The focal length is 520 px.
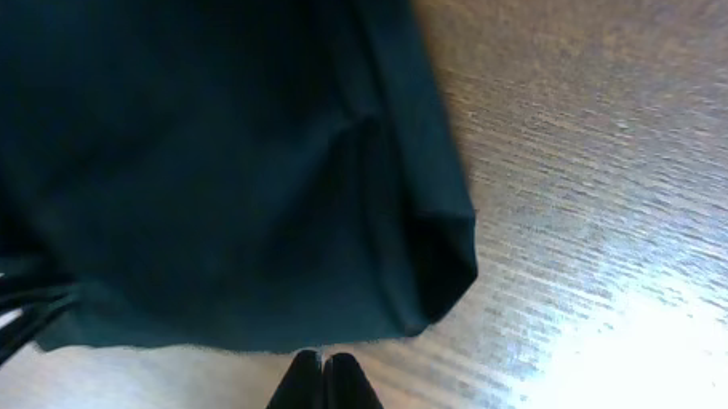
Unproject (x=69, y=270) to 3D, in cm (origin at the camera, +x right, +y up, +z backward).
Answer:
(-11.0, -2.5, -18.5)

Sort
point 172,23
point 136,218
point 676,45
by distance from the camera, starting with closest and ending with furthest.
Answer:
point 676,45 → point 172,23 → point 136,218

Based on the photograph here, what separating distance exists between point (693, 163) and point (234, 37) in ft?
0.421

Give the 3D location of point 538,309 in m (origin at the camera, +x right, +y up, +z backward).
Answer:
(0.054, -0.032, -0.167)

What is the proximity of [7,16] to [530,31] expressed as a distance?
0.548ft

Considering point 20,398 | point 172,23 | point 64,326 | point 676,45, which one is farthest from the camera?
point 20,398

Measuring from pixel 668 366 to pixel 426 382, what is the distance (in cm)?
7.6

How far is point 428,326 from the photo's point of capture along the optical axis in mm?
172

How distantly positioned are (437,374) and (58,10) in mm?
179

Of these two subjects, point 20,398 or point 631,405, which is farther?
point 20,398

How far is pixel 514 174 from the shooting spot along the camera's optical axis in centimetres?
15.2

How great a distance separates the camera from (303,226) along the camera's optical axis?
0.534 feet

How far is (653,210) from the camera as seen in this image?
14.5cm

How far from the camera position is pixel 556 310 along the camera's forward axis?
0.166 m

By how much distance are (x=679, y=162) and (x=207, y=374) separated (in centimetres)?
19.4

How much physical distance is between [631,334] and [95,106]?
0.184 m

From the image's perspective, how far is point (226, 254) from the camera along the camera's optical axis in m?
0.171

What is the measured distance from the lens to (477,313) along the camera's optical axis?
174mm

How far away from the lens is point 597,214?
150 mm

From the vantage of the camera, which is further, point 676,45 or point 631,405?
point 631,405

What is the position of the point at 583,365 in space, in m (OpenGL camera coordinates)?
(0.069, -0.051, -0.171)

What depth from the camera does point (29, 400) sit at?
0.284 m

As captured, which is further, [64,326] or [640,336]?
[64,326]
